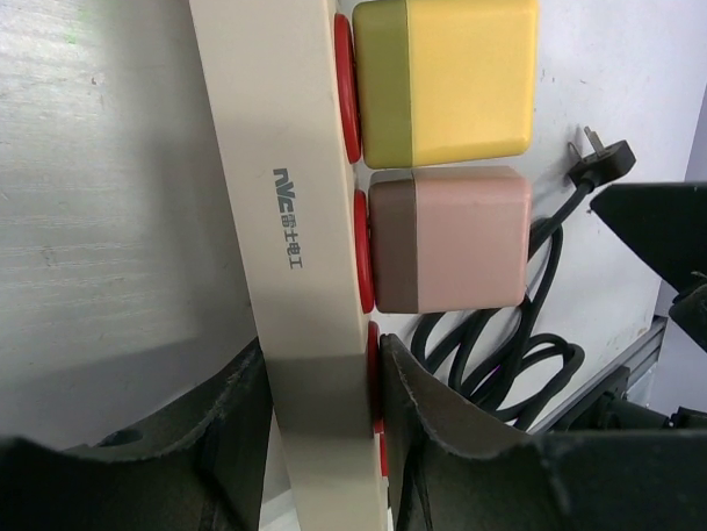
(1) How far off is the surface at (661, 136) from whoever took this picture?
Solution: Depth: 46.4 centimeters.
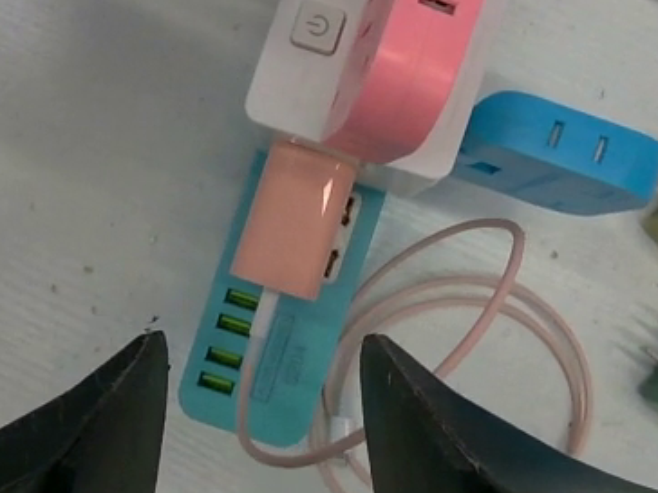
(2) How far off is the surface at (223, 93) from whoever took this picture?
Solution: Depth: 27.9 centimeters.
